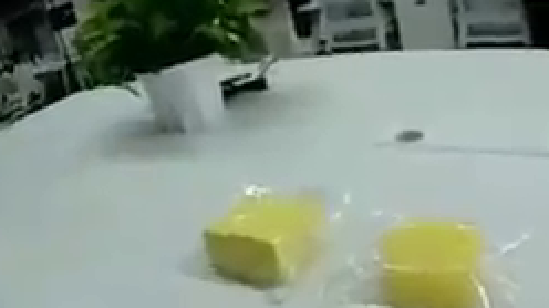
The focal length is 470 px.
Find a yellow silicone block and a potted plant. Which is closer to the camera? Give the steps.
Yellow silicone block: pixel (264, 242), depth ≈ 38.4 cm
Potted plant: pixel (156, 32), depth ≈ 74.1 cm
Depths: 38.4 < 74.1
Closer: yellow silicone block
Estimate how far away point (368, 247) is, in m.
0.406
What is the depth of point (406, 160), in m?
0.538
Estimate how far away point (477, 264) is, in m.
0.287
